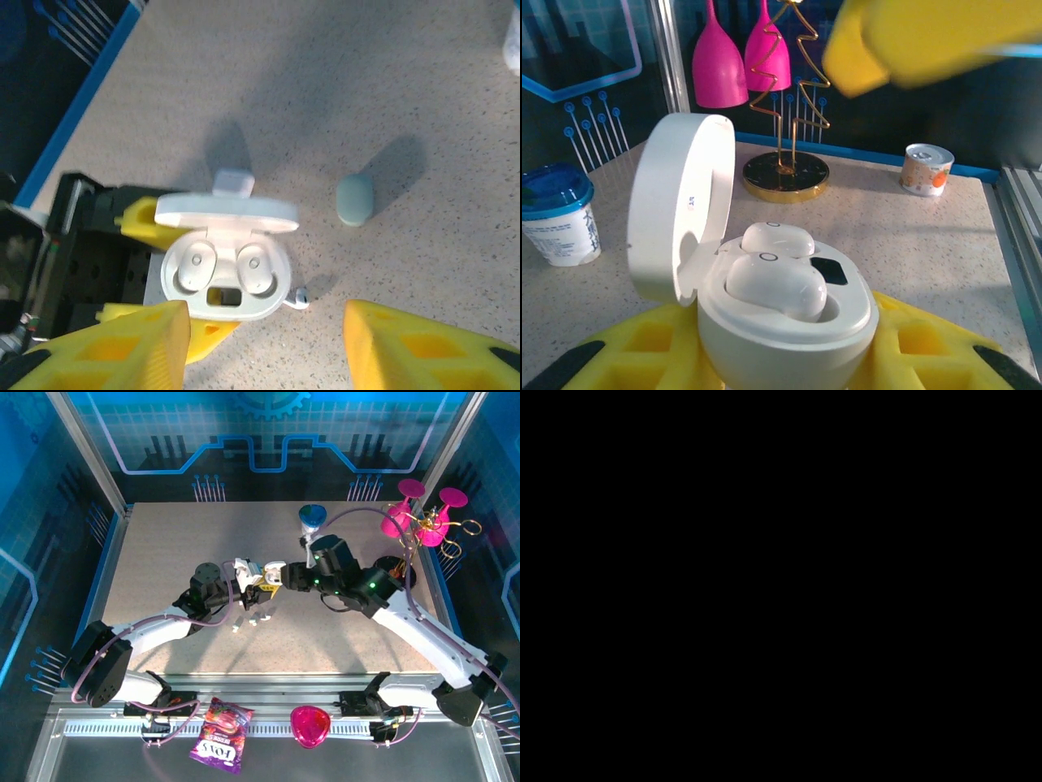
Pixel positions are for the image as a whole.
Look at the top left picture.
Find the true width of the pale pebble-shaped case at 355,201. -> 4.0 cm.
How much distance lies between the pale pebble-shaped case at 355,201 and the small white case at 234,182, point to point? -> 16.1 cm.
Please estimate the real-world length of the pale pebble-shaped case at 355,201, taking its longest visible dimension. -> 6.0 cm.
